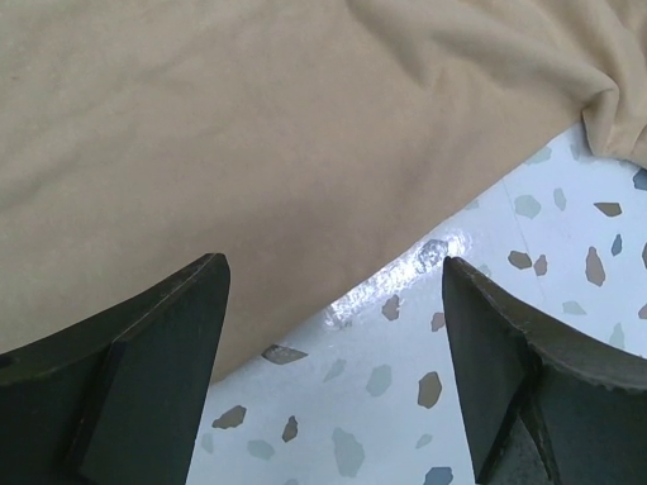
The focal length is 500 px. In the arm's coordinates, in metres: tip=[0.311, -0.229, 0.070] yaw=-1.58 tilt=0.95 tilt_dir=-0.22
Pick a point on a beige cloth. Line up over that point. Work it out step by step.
Beige cloth: at (272, 72)
Going straight down, the gripper lands at: (299, 254)
Error right in the picture ≈ -0.013 m
Error up in the picture ≈ 0.075 m
Picture right, in the arm's axes = (cos(yaw), sin(yaw)) = (cos(-1.58), sin(-1.58)) = (-0.009, -1.000)
Picture up, in the arm's axes = (-sin(yaw), cos(yaw)) = (1.000, -0.009)
Move = error right × picture right + error up × picture up = -0.013 × (-0.009, -1.000) + 0.075 × (1.000, -0.009) = (0.075, 0.012) m
Target = tip + move = (0.311, -0.229) + (0.075, 0.012) = (0.386, -0.217) m
Length of the move = √(0.075² + 0.012²) = 0.076 m
Lined up before the move (within 0.02 m)? 0.076 ≥ 0.02, so no
